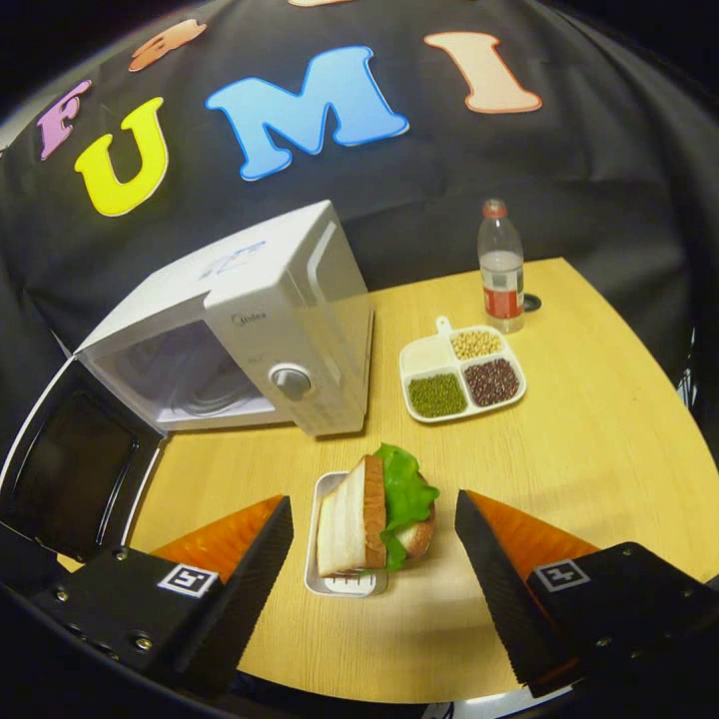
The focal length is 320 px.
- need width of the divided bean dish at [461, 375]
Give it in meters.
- 0.157 m
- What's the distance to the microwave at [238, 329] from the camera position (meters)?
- 0.264 m
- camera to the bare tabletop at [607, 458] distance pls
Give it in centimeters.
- 25.5 cm
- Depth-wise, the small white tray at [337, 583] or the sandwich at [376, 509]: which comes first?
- the sandwich
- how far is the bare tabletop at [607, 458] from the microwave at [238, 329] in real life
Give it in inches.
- 15.5 in
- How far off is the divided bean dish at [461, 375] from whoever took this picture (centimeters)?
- 39.0 cm
